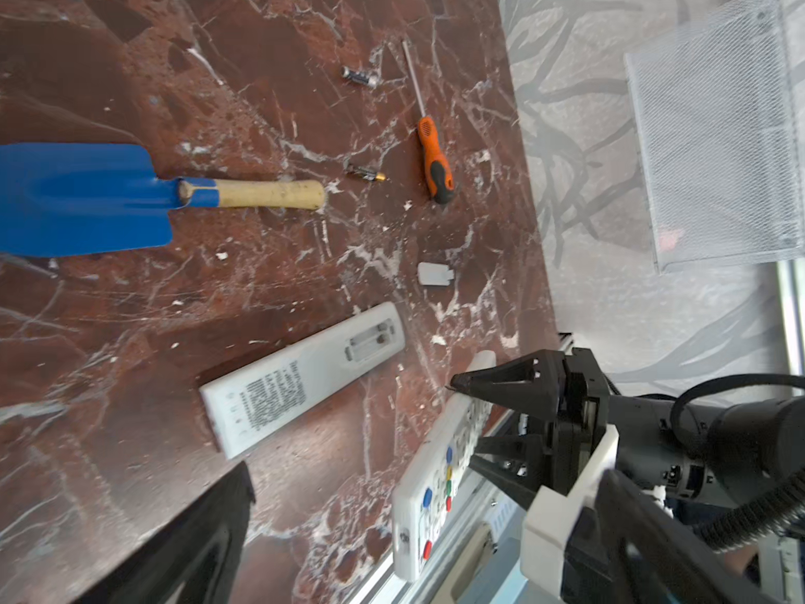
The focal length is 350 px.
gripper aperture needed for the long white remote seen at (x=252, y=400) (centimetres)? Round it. Close to 5 centimetres.
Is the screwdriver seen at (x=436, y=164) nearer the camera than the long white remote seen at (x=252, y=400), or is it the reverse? The long white remote is in front.
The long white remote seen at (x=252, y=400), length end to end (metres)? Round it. Roughly 0.17 metres.
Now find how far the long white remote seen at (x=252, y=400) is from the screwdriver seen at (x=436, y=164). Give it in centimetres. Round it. I'd say 32 centimetres.
